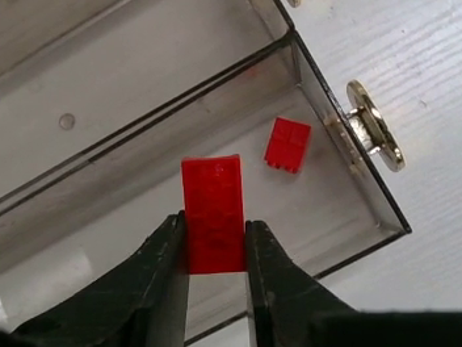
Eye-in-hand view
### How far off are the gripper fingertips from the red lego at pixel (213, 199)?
Something like 1.3 cm.

